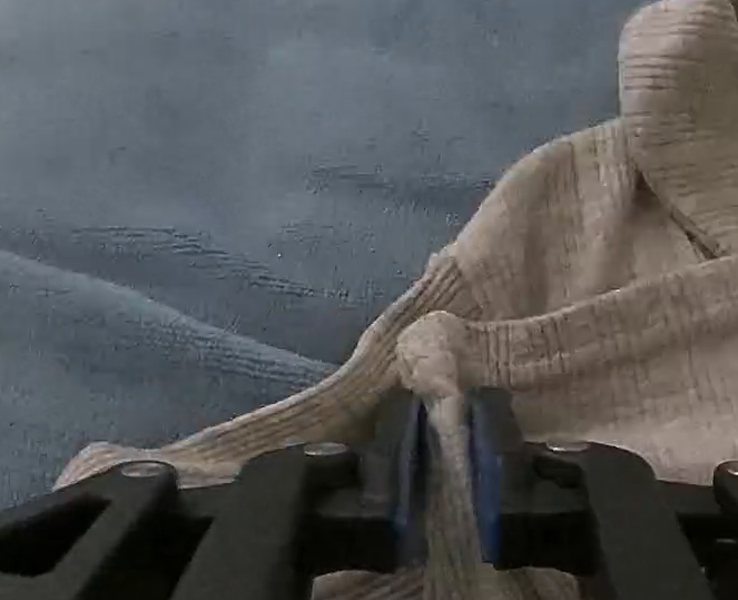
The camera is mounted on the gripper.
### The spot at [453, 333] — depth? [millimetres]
151 mm, roughly.

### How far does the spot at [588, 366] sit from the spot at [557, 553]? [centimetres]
Somewhere around 5.4 cm.

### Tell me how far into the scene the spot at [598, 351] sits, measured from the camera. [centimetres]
Close to 14.7 cm.

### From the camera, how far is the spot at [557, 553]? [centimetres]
Close to 9.9 cm.

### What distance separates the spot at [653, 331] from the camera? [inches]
I'd say 5.8 in.

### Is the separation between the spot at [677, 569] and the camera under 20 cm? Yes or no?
Yes

